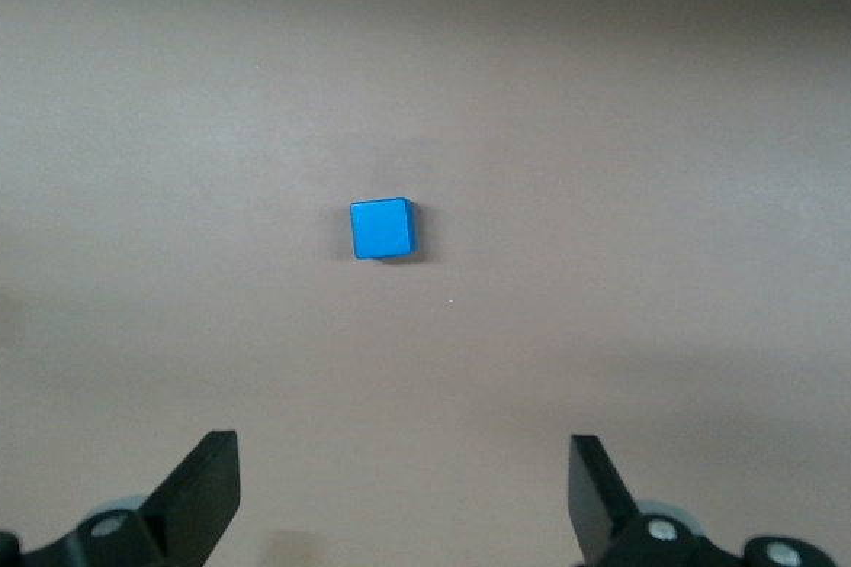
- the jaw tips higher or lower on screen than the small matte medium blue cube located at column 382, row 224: lower
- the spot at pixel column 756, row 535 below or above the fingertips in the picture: below
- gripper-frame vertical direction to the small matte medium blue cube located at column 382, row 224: up
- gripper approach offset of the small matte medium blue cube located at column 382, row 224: 13.2 inches
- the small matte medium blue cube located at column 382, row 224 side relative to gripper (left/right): left
